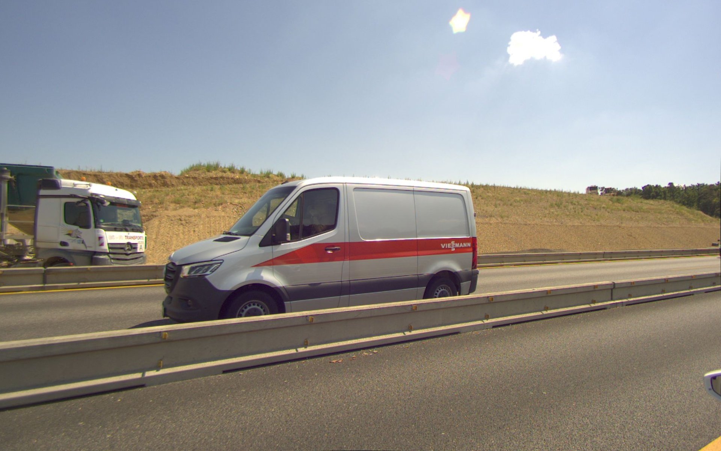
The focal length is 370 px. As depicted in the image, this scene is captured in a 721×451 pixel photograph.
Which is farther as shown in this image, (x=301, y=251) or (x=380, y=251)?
(x=380, y=251)

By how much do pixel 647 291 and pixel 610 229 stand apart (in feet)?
239

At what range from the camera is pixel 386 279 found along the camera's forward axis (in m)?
5.85

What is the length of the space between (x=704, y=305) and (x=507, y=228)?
49856 millimetres

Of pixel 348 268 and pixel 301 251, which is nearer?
pixel 301 251

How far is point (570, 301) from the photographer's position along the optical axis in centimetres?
703

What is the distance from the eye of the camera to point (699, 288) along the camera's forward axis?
985 cm

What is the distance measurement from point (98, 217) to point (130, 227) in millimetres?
1275

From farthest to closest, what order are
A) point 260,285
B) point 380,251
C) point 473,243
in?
1. point 473,243
2. point 380,251
3. point 260,285

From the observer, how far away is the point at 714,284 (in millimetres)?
10273

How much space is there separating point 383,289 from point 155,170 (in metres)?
51.6

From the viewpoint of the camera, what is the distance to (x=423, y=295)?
633 centimetres

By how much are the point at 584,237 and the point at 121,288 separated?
67.2 metres

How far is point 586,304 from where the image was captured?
7140mm

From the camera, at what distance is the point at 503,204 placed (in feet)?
231

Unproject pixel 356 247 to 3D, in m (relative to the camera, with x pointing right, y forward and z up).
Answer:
(-0.10, 5.60, -0.28)

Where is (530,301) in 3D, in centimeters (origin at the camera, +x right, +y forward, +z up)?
(290, 641, -122)

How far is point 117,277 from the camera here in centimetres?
930

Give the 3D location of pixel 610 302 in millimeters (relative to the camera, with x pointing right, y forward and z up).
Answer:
(5047, 7549, -1453)

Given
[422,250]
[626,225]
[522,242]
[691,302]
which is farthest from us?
[626,225]

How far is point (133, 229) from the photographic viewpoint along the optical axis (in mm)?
13278

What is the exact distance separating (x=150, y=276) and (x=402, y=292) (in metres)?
7.18

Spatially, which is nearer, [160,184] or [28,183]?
[28,183]
